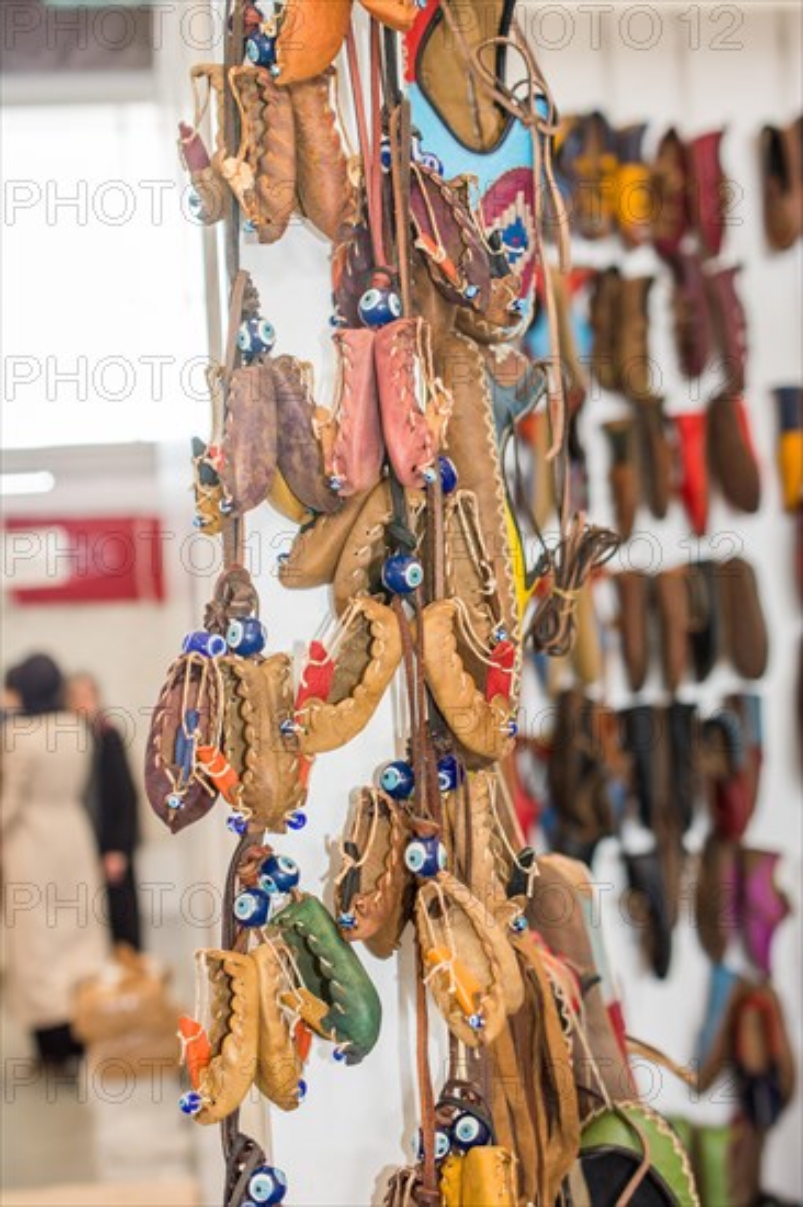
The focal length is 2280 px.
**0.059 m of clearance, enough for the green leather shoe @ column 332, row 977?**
Yes.

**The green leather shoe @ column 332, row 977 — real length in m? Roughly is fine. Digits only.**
0.08

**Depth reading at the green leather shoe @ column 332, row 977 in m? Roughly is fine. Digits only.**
1.07

